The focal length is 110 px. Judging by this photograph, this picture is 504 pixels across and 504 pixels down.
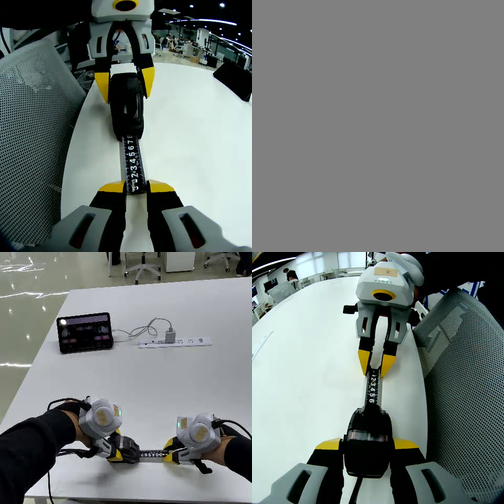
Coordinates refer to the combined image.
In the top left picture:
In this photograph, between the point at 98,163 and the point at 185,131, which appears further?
the point at 185,131

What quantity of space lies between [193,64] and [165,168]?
4.335 meters

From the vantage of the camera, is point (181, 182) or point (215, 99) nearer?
point (181, 182)

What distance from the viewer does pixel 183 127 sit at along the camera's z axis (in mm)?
180

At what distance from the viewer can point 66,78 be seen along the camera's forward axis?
22.5 centimetres

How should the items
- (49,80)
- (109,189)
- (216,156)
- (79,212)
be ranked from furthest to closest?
(49,80) > (216,156) > (109,189) > (79,212)

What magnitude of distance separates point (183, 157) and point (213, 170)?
0.184 ft

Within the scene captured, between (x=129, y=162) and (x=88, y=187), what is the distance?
64 mm

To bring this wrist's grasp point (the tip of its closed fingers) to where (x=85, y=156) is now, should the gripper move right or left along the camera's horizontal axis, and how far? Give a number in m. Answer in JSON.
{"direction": "left", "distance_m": 0.073}

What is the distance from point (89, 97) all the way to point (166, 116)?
0.621 feet

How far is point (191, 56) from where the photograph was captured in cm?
327.7

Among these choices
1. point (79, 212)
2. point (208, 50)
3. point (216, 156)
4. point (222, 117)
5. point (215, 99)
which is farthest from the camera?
point (208, 50)

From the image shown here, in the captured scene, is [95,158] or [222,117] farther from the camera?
[222,117]

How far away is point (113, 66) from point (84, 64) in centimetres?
60.9

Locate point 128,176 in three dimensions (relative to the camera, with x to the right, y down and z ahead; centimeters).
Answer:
(0.3, 6.0, 12.4)

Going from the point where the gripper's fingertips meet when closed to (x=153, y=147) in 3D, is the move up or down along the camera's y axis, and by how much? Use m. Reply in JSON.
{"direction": "up", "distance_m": 0.034}

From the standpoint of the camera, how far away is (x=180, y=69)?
40.9 centimetres

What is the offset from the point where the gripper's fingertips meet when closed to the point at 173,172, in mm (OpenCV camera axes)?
(50, -4, 6)

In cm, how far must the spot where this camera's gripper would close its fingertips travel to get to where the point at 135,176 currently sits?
0.6

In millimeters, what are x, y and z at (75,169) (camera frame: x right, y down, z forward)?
(-74, 61, 140)

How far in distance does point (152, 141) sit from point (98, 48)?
15.8 cm

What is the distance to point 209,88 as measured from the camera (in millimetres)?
292

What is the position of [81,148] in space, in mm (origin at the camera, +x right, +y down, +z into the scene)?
(-71, 35, 165)

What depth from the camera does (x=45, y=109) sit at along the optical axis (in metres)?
0.159

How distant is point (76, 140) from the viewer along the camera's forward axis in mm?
176

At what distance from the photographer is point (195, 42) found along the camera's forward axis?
10.496ft

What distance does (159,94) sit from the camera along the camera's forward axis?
257mm
